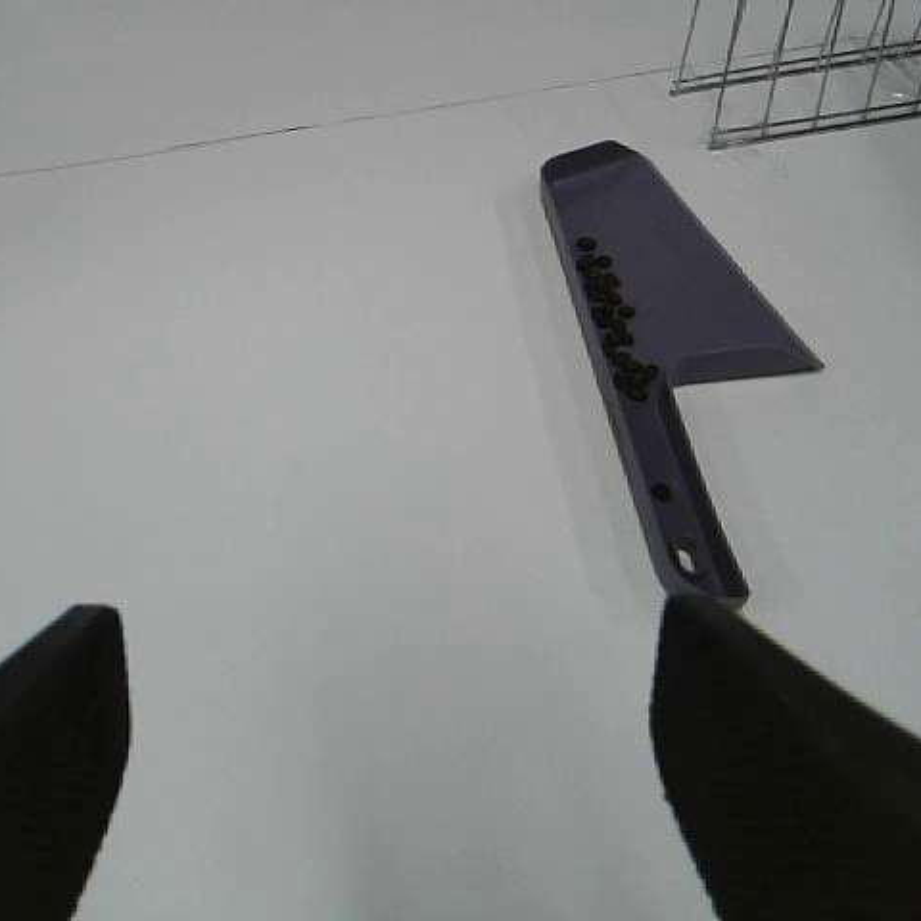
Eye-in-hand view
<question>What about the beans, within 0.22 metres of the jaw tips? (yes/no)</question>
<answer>no</answer>
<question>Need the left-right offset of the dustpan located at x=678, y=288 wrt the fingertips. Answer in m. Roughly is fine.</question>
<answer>0.16 metres right</answer>
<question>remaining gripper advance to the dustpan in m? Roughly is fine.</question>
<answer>0.40 metres</answer>
